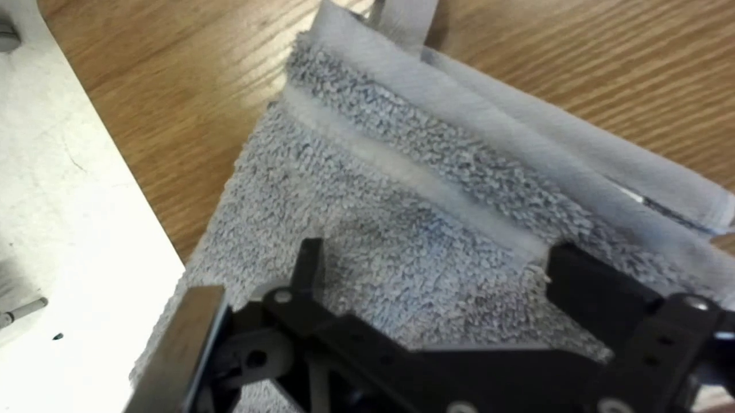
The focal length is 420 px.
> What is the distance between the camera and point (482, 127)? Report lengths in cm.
15.2 centimeters
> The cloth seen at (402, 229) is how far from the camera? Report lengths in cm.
16.0 centimeters
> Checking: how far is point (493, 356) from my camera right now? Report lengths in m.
0.095 meters
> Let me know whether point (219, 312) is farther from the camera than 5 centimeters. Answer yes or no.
Yes
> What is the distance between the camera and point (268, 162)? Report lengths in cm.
16.8 centimeters
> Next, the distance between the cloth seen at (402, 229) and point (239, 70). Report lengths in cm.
9.7 centimeters
